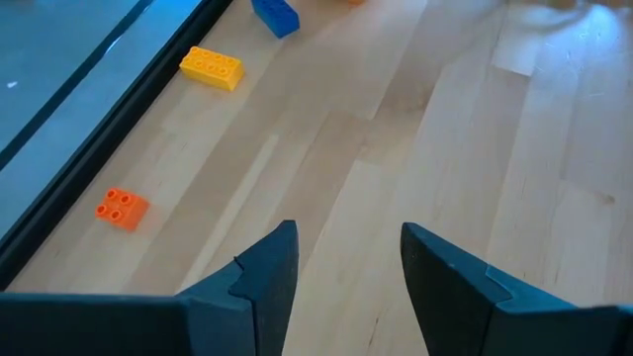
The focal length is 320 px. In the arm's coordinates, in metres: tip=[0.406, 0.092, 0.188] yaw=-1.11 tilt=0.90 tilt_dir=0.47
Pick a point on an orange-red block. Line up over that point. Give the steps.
Orange-red block: pixel (122, 209)
Spot straight below the gripper: (336, 319)
Error right in the image ~ -0.199 m
Error up in the image ~ 0.092 m
Image right, in the arm's axes = (cos(yaw), sin(yaw)) = (cos(-1.11), sin(-1.11)) = (0.445, -0.896)
Image up, in the arm's axes = (-sin(yaw), cos(yaw)) = (0.896, 0.445)
Move = error right * image right + error up * image up = -0.199 * (0.445, -0.896) + 0.092 * (0.896, 0.445) = (-0.006, 0.219) m
Goal = tip + move = (0.406, 0.092) + (-0.006, 0.219) = (0.400, 0.311) m
Length of the move = sqrt((-0.006)**2 + 0.219**2) = 0.219 m
Already lined up (within 0.02 m)? 0.219 >= 0.02, so no
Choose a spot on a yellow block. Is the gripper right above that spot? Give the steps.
Yellow block: pixel (210, 67)
Spot straight below the gripper: (336, 319)
Error right in the image ~ -0.137 m
Error up in the image ~ 0.259 m
Image right, in the arm's axes = (cos(yaw), sin(yaw)) = (cos(-1.11), sin(-1.11)) = (0.445, -0.896)
Image up, in the arm's axes = (-sin(yaw), cos(yaw)) = (0.896, 0.445)
Move = error right * image right + error up * image up = -0.137 * (0.445, -0.896) + 0.259 * (0.896, 0.445) = (0.171, 0.238) m
Goal = tip + move = (0.406, 0.092) + (0.171, 0.238) = (0.577, 0.330) m
Length of the move = sqrt(0.171**2 + 0.238**2) = 0.293 m
Lined up (within 0.02 m)? 0.293 >= 0.02, so no
